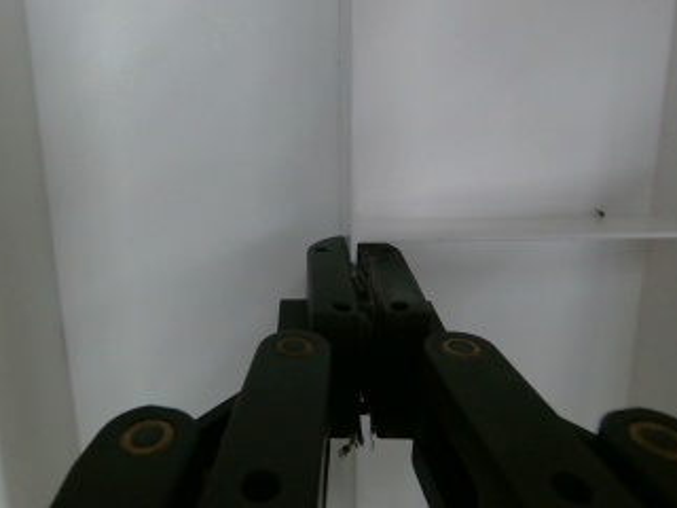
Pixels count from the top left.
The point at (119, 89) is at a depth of 106mm.
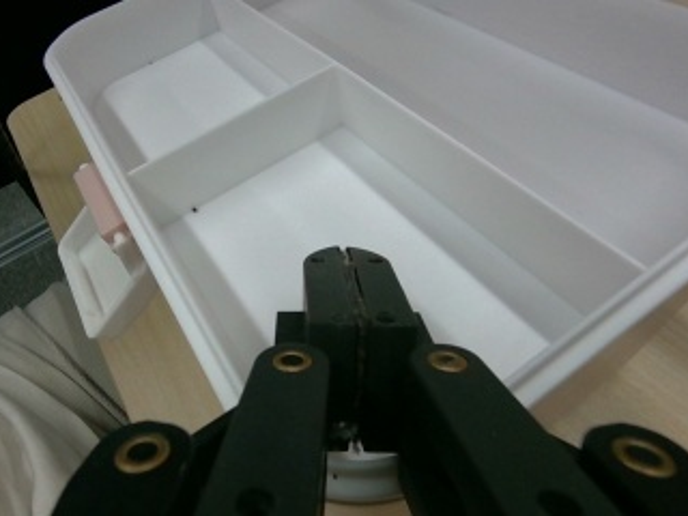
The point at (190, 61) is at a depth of 206mm.
